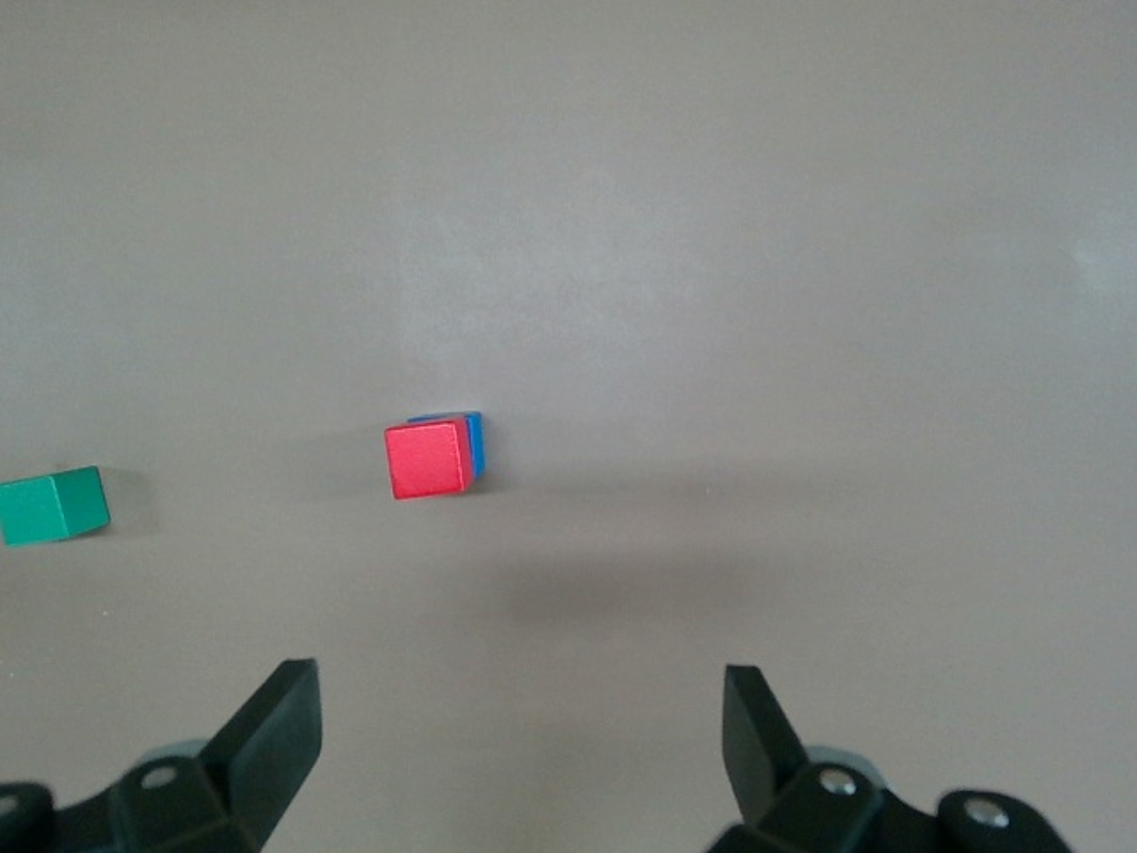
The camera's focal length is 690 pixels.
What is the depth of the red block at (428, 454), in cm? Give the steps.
True size ≈ 4.8 cm
Opposite edges: (425, 424), (434, 495)
Apparent size = √((434 - 425)² + (495 - 424)²) = 72 px
Depth = focal length × true size / apparent size = 690 × 4.8 / 72 = 46.0 cm
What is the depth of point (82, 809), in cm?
10.5
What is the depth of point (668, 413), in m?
0.558
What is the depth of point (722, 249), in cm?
54.5
